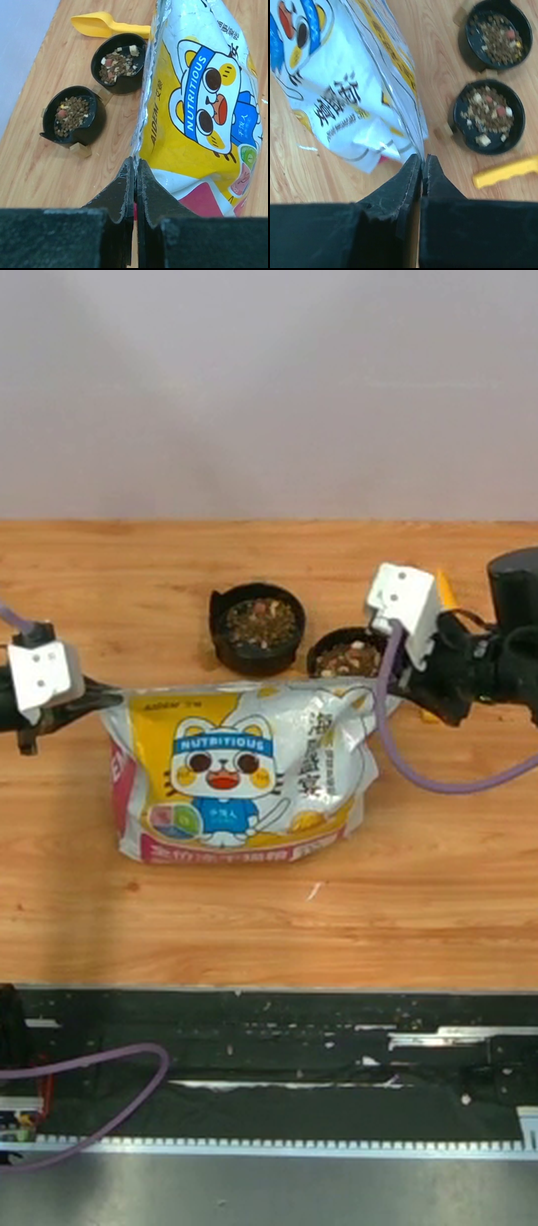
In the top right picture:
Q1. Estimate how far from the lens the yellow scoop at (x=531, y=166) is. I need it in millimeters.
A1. Estimated at 393mm.

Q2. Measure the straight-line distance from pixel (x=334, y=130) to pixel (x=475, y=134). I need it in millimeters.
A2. Just about 249mm.

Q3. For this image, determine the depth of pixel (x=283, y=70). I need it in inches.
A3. About 9.3in.

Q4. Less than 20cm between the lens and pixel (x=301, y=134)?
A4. no

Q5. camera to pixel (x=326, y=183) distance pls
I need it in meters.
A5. Pixel (x=326, y=183) sits about 0.384m away.

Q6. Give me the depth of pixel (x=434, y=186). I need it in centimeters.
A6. Maybe 9.2cm.

